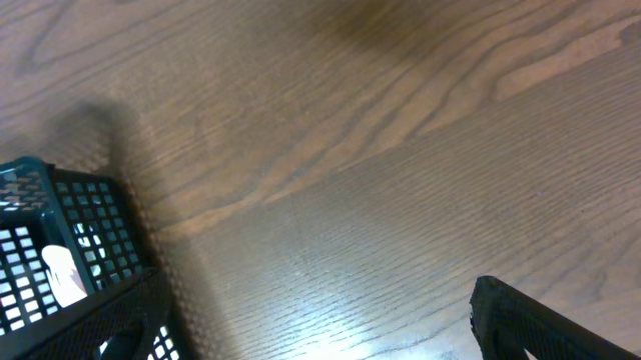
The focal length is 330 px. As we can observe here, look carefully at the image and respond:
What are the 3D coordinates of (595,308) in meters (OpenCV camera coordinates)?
(0.222, 0.104, 0.257)

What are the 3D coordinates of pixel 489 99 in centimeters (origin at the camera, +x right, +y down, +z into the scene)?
(14.3, -6.6, 27.0)

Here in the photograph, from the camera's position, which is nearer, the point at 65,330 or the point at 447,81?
the point at 65,330

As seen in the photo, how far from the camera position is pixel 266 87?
30.3cm

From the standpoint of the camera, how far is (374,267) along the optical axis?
0.29 metres

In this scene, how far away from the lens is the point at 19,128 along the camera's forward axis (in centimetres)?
35.1

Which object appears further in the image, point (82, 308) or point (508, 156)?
point (508, 156)

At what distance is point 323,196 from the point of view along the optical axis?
0.29 metres

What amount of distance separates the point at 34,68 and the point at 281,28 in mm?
277

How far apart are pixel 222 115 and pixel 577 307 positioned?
13.64 inches

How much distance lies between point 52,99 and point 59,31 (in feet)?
0.24

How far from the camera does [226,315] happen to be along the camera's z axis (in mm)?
312

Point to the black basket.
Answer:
[69, 270]

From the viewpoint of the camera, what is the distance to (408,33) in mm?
280

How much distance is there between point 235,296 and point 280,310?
1.80 inches

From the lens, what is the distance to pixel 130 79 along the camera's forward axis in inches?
12.89

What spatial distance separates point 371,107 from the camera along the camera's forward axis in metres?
0.29

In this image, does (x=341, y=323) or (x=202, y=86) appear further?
(x=202, y=86)
